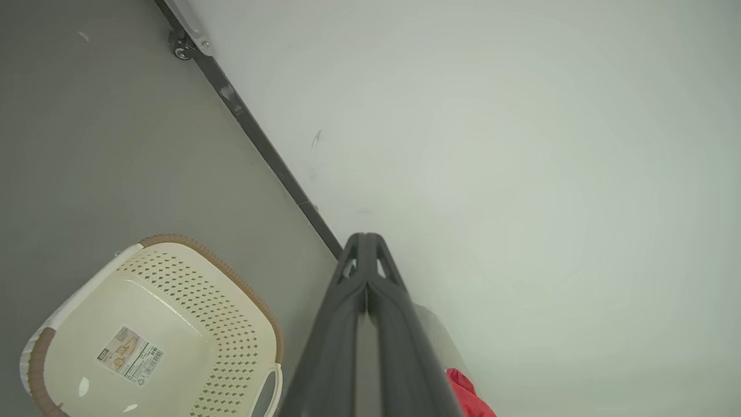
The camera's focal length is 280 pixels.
Need to know how long the label sticker is before moving on. Give it in centimeters. Answer in JSON.
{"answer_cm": 8.0}
Where along the depth axis is the label sticker, counting from the camera? Give it in centimeters. Answer in JSON.
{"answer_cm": 40.8}
